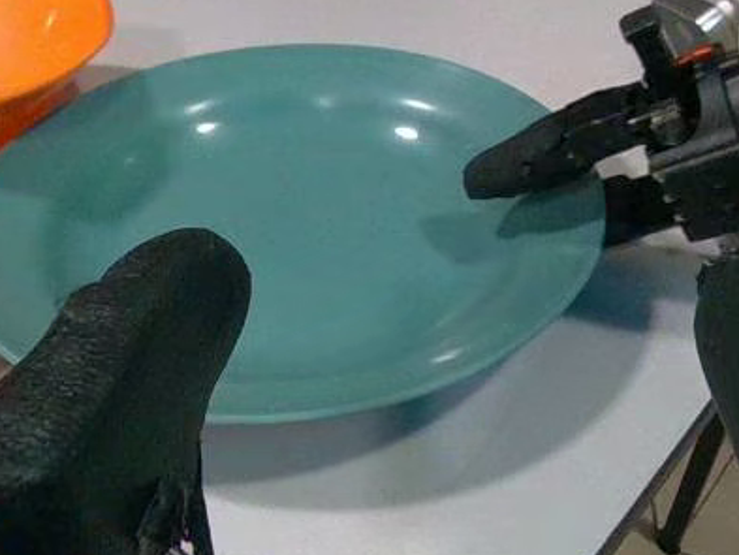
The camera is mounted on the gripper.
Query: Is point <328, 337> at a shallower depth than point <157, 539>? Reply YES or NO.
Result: NO
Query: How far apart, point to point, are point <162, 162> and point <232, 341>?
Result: 9.4 inches
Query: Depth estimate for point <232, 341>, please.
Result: 4.1 inches
